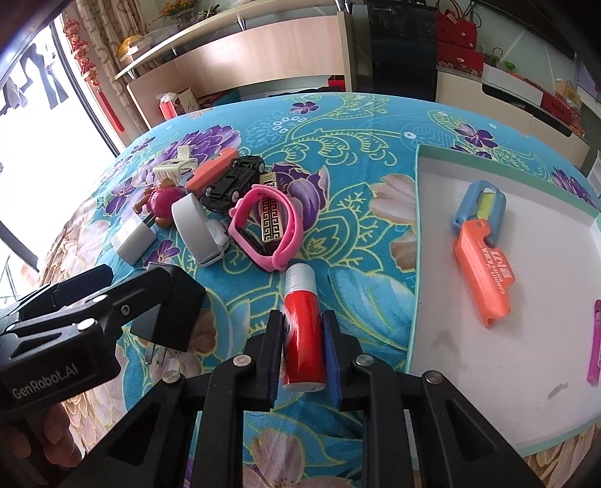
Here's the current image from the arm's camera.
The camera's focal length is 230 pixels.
Q: farther from camera: the spot at (307, 131) or the spot at (428, 410)? Use a full sentence.
A: Checking the spot at (307, 131) against the spot at (428, 410), the farther from the camera turns out to be the spot at (307, 131).
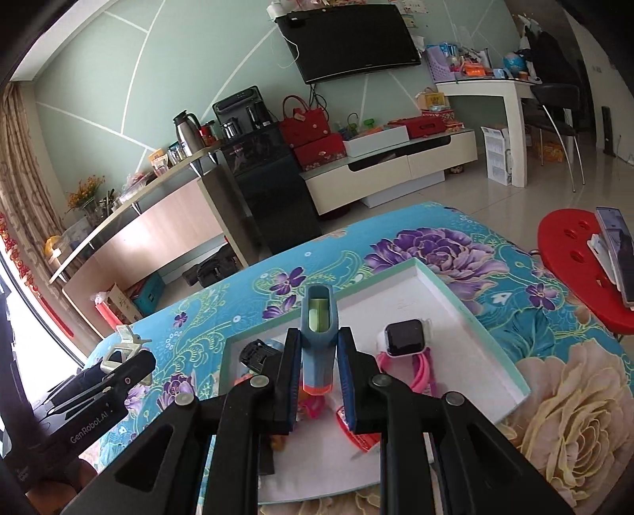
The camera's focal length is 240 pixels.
Q: farther from camera: the spot at (214, 414) or the spot at (272, 178)? Use a full sentence.
A: Checking the spot at (214, 414) against the spot at (272, 178), the farther from the camera turns out to be the spot at (272, 178).
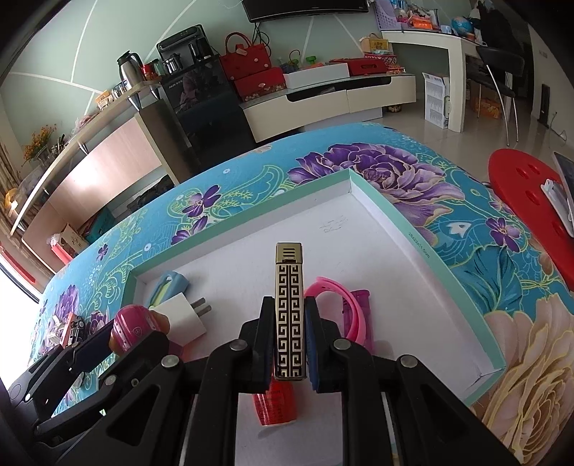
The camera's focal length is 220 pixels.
Q: farther from camera: the spot at (276, 409) or the spot at (423, 152)? Use a full sentence.
A: Checking the spot at (276, 409) against the spot at (423, 152), the farther from the camera turns out to be the spot at (423, 152).
